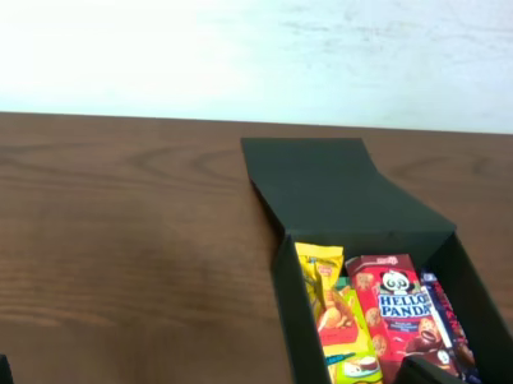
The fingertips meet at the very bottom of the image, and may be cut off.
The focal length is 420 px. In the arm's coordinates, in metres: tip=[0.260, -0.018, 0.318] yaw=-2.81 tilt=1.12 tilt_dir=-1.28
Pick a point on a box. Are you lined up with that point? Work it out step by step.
Box: at (333, 204)
Spot straight below the gripper: below the picture
Error right in the picture: about 0.188 m
Error up in the picture: about 0.306 m
Picture right, in the arm's axes = (cos(yaw), sin(yaw)) = (cos(-2.81), sin(-2.81)) = (-0.946, -0.326)
Picture up, in the arm's axes = (-sin(yaw), cos(yaw)) = (0.326, -0.946)
Move = error right * picture right + error up * picture up = 0.188 * (-0.946, -0.326) + 0.306 * (0.326, -0.946) = (-0.078, -0.351) m
New position = tip + move = (0.260, -0.018) + (-0.078, -0.351) = (0.182, -0.369) m
Length of the move = sqrt((-0.078)^2 + (-0.351)^2) = 0.360 m
Lined up (within 0.02 m)? 0.360 >= 0.02, so no
